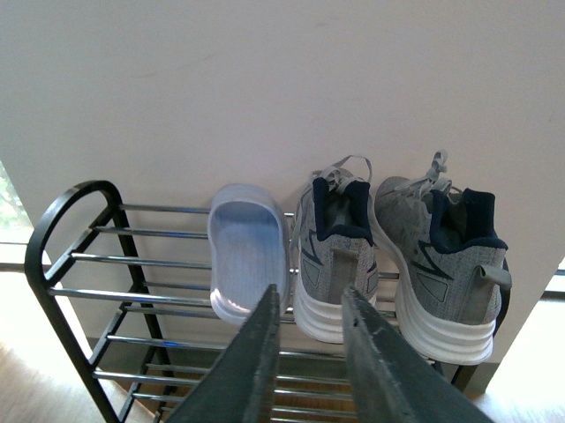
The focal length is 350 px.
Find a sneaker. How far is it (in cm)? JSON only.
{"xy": [434, 229], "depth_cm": 30.8}
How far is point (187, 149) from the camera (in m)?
0.509
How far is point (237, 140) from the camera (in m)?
0.497
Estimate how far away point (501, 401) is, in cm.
86.8
